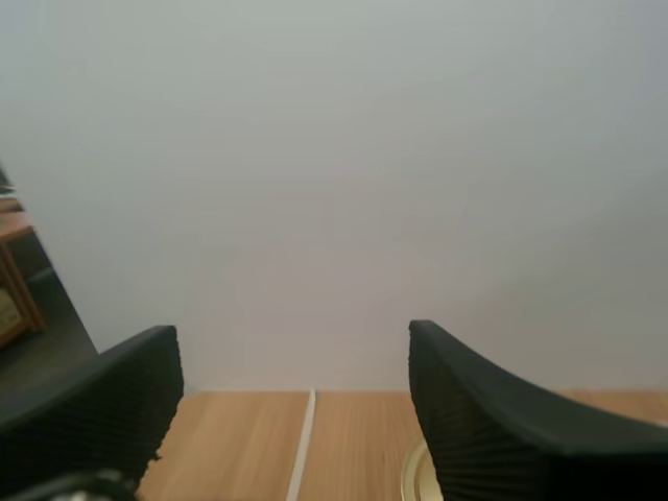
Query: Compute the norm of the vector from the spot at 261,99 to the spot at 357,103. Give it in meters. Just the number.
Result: 0.101
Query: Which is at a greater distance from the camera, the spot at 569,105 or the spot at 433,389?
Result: spot at 569,105
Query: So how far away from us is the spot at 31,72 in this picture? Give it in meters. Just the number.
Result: 0.438
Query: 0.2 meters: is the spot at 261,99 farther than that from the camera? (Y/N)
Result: Y
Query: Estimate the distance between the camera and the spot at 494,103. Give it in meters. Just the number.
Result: 0.407
